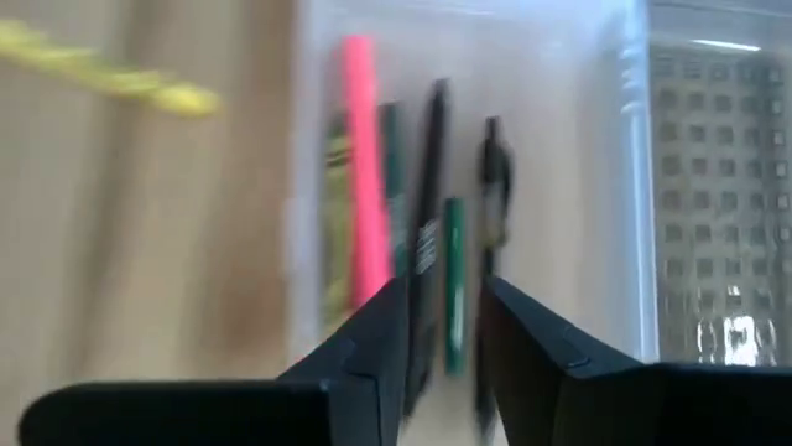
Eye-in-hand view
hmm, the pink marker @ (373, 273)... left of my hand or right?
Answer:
left
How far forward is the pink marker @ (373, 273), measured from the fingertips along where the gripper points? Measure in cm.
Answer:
roughly 4.3 cm
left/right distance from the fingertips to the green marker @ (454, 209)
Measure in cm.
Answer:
1.1 cm to the right
